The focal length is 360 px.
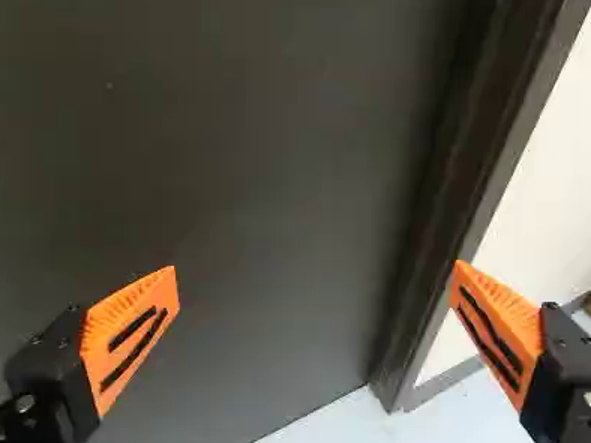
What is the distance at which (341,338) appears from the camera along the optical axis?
0.711 metres

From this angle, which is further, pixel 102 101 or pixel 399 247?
pixel 399 247

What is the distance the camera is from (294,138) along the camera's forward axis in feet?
1.174

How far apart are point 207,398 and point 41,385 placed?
23.42 inches

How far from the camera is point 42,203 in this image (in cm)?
30.3

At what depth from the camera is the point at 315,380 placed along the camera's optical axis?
79.2 cm

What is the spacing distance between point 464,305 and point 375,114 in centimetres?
26.2

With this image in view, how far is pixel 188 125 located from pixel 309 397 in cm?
72.3

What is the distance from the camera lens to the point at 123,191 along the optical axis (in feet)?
1.057

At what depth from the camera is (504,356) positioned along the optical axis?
135 mm

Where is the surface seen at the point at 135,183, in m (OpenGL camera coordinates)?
(-0.142, 0.034, -0.322)

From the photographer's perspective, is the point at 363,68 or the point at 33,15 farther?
the point at 363,68

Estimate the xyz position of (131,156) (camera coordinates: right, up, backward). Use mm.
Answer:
(-139, 55, -304)

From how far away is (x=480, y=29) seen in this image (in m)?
0.329

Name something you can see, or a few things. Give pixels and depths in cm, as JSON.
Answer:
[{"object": "door", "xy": [114, 116], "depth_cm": 27.6}]

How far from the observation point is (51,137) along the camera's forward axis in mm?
270

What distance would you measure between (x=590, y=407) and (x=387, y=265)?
1.666ft

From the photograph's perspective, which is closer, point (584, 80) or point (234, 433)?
point (584, 80)
